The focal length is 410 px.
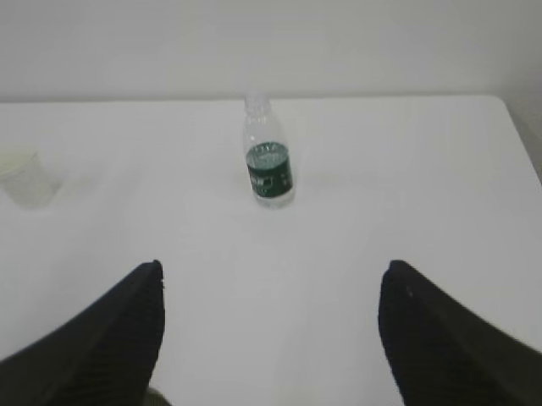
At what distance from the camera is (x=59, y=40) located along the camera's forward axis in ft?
2.57

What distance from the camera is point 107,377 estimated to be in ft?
0.27

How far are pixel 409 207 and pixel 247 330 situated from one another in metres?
0.27

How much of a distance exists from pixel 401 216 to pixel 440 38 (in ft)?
1.10

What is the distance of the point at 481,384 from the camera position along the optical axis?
0.07 metres

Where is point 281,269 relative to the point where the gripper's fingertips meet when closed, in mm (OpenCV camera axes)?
(12, 74, 386)

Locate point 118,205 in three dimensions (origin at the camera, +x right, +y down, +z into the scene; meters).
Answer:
(-0.231, 0.027, 0.623)

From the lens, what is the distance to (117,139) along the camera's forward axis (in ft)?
2.46

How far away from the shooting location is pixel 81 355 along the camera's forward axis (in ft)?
0.24

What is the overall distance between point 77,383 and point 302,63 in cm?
74.5

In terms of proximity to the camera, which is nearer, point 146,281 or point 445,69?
point 146,281

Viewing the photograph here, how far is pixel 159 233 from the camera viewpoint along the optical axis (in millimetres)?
573

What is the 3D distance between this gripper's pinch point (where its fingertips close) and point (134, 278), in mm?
37

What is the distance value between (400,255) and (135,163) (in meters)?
0.45

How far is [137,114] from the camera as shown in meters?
0.81

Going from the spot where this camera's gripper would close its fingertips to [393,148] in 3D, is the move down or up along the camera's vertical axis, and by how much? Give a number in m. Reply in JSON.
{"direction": "up", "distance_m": 0.087}

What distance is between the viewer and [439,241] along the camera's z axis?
511 mm

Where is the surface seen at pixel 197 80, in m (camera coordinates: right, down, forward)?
(-0.148, -0.210, 0.816)

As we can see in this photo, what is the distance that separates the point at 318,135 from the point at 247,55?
0.21 metres

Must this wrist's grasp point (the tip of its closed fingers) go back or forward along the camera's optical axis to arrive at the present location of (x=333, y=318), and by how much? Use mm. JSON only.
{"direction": "forward", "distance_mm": 329}

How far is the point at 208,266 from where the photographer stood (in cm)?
52.1

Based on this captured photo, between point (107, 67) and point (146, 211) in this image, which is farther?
point (107, 67)

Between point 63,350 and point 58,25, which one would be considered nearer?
point 63,350

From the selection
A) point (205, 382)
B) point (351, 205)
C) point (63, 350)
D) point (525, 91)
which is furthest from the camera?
point (525, 91)

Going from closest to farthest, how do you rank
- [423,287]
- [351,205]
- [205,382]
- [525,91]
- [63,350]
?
[63,350] → [423,287] → [205,382] → [351,205] → [525,91]

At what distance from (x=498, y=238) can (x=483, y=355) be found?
0.49m

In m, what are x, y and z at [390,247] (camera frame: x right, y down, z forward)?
(0.145, 0.074, 0.513)
